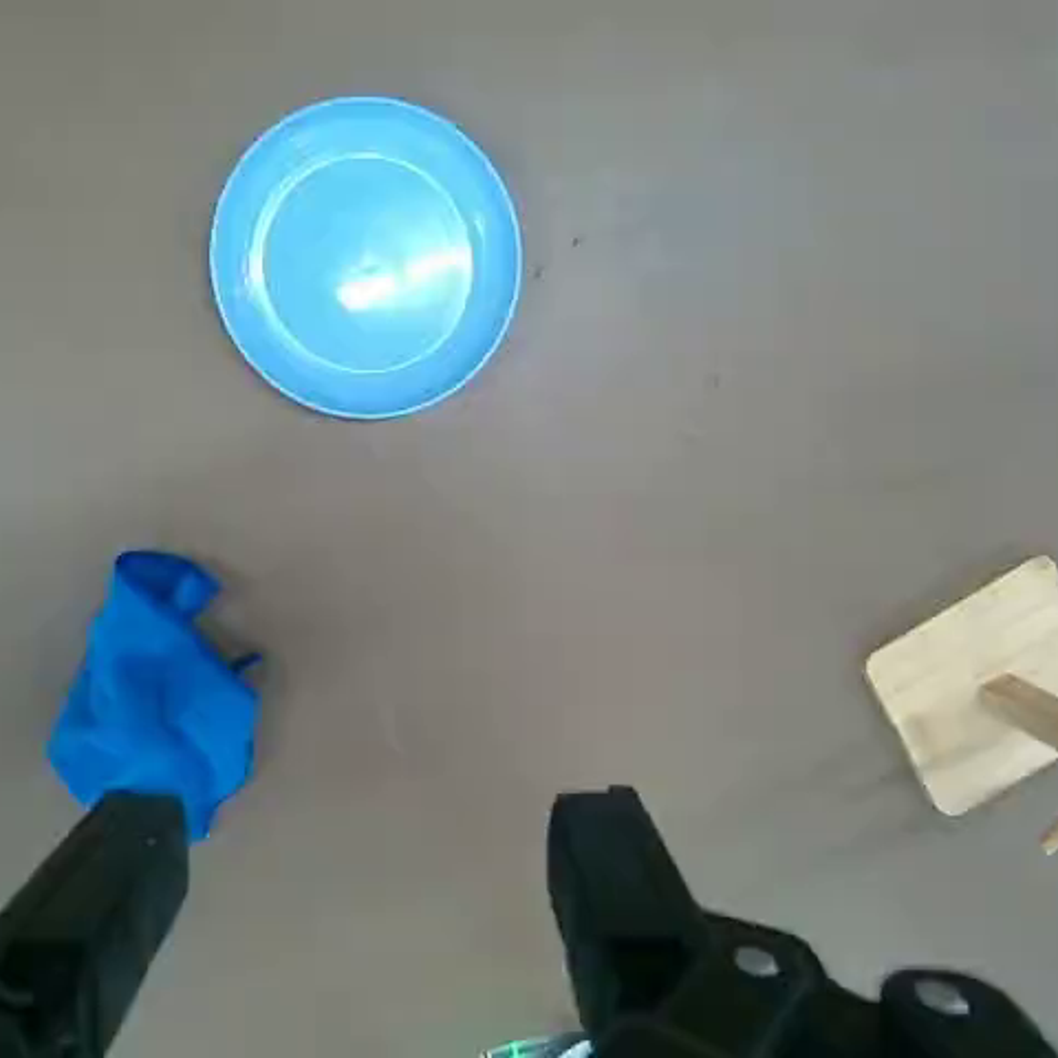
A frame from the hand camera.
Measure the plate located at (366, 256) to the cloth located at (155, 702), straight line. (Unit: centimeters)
33
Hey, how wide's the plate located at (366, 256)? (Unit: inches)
8
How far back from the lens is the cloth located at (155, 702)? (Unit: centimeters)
58
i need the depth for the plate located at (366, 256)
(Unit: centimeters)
56
